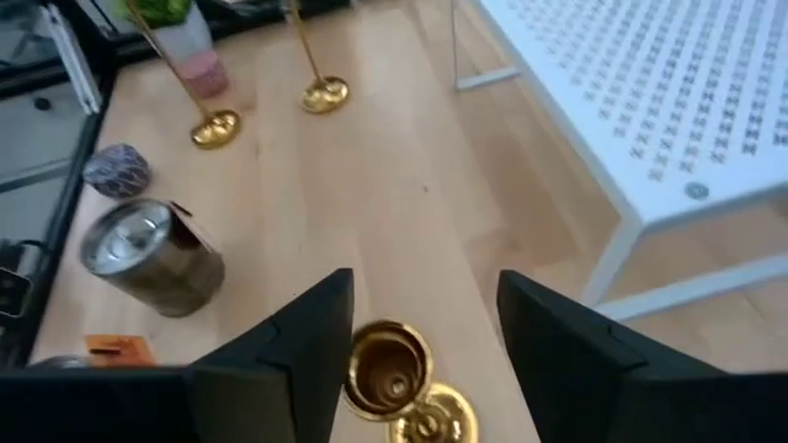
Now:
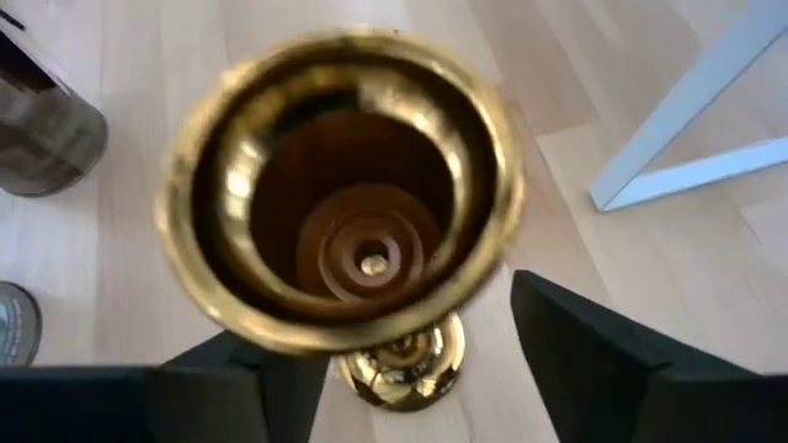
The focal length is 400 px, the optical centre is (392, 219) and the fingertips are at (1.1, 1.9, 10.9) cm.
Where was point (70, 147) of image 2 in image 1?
[205, 284]
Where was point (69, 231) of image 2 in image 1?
[198, 342]
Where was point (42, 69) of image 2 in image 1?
[196, 237]
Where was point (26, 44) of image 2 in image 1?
[190, 223]
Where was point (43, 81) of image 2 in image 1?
[195, 244]
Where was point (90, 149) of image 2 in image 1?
[214, 284]
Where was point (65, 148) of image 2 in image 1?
[202, 285]
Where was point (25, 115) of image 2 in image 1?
[185, 268]
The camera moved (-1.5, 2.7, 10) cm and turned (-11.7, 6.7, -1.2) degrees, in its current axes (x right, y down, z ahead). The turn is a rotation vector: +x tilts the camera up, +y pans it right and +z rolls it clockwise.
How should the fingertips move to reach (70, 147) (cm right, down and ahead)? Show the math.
In image 1: (205, 284)
Lens distortion: small
Without the rotation = (205, 284) rotated by (11.7, -6.7, 1.2) degrees = (146, 199)
Shift in x = 146 - 70 = 76 px
Pixels from centre = 146 - 392 = -246 px
Depth = (focal length · move right - pixels from centre · move ahead) / shift = (400 · (-1.5) - (-246) · 10) / 76 = (-600 - (-2460)) / 76 = 1860 / 76 = 24.5 cm
Right of the camera ≈ -20.0 cm
Down from the camera ≈ -4.5 cm
From the fingertips = (right, down, depth) - fingertips = (-20.0, -4.5, 24.5) - (1.1, 1.9, 10.9) = (-21.1, -6.4, 13.6) cm
Between the fingers? no
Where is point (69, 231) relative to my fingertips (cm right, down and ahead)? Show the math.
In image 1: (198, 342)
Lens distortion: small
Without the rotation = (198, 342) rotated by (11.7, -6.7, 1.2) degrees = (144, 257)
Shift in x = 144 - 69 = 75 px
Pixels from centre = 144 - 392 = -248 px
Depth = (focal length · move right - pixels from centre · move ahead) / shift = (400 · (-1.5) - (-248) · 10) / 75 = (-600 - (-2480)) / 75 = 1880 / 75 = 25.1 cm
Right of the camera ≈ -20.5 cm
Down from the camera ≈ 0.8 cm
From the fingertips = (right, down, depth) - fingertips = (-20.5, 0.8, 25.1) - (1.1, 1.9, 10.9) = (-21.6, -1.1, 14.2) cm
Between the fingers? no
